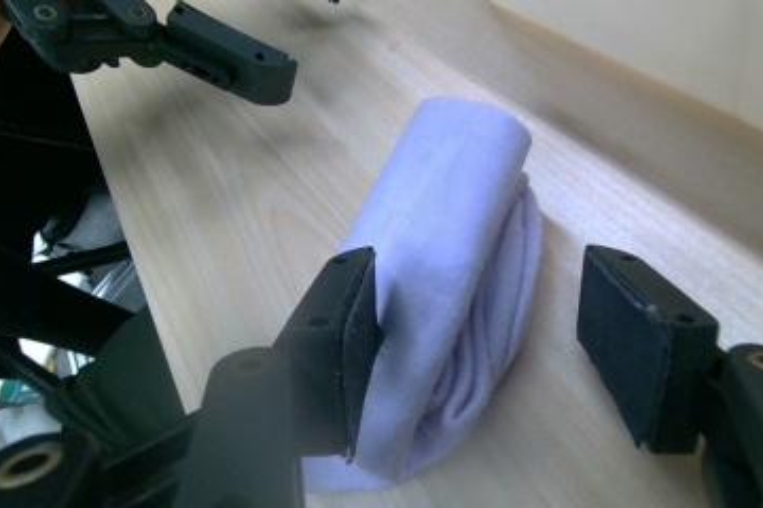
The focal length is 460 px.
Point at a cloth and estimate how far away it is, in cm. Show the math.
Location: (450, 219)
Edges: (401, 476), (467, 103)
Size in the image = √((467 − 401)² + (476 − 103)²) = 379 px
Actual size ≈ 8.7 cm
Depth = focal length × actual size / size in the image = 460 × 8.7 / 379 = 10.6 cm
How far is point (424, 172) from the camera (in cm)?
11.6
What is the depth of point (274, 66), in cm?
15.5
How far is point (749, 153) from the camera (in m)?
0.115
